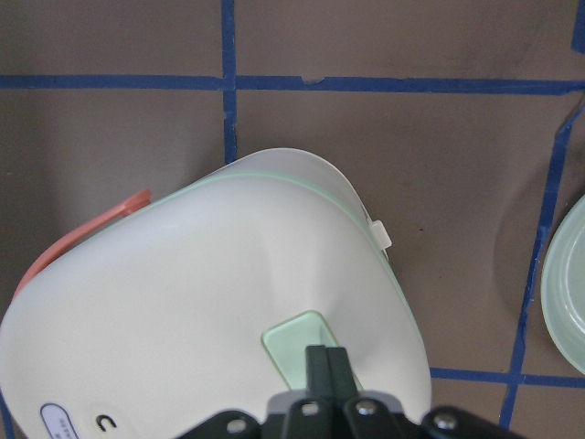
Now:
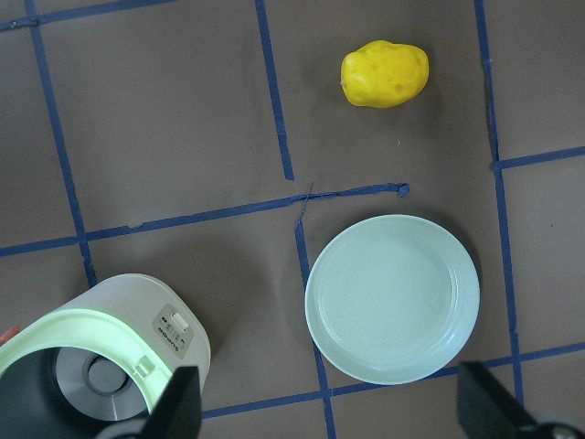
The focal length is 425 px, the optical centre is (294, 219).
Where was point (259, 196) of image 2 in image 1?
[518, 69]
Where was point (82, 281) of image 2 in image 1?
[217, 148]
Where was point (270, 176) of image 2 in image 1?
[547, 38]
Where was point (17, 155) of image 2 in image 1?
out of view
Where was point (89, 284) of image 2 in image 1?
[225, 156]
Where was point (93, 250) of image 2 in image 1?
[242, 104]
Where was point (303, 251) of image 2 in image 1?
[557, 173]
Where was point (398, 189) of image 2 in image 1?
out of view
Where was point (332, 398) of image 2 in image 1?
[521, 386]
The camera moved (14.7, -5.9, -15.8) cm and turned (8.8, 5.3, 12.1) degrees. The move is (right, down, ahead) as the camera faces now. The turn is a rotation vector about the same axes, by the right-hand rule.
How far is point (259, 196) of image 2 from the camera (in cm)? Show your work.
Match in image 1: (518, 69)
Lens distortion: small
Without the rotation = (518, 69) rotated by (-8.8, -5.3, -12.1) degrees = (435, 108)
Shift in x = 435 - 259 = 176 px
Pixels from centre = 435 - 294 = 141 px
Depth = (focal length · move right - pixels from centre · move ahead) / shift = (425 · 14.7 - 141 · (-15.8)) / 176 = (6247.5 - (-2227.8)) / 176 = 8475.3 / 176 = 48.2 cm
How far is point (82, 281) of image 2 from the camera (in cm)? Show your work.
Match in image 1: (217, 148)
Lens distortion: small
Without the rotation = (217, 148) rotated by (-8.8, -5.3, -12.1) degrees = (170, 235)
Shift in x = 170 - 82 = 88 px
Pixels from centre = 170 - 294 = -124 px
Depth = (focal length · move right - pixels from centre · move ahead) / shift = (425 · 14.7 - (-124) · (-15.8)) / 88 = (6247.5 - 1959.2) / 88 = 4288.3 / 88 = 48.7 cm
